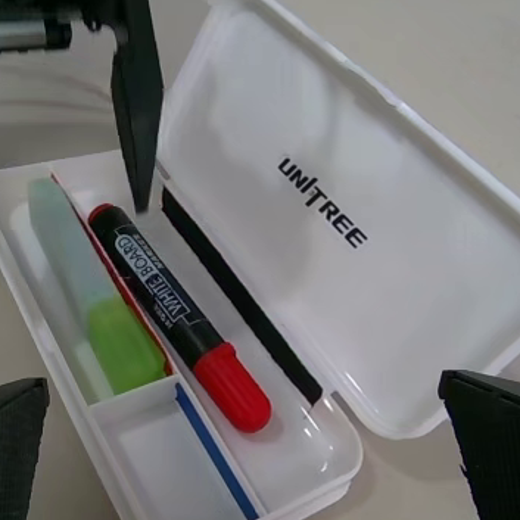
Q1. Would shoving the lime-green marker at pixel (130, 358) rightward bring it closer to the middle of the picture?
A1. Yes

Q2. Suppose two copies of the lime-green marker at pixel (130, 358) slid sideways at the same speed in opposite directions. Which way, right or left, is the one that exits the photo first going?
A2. Left

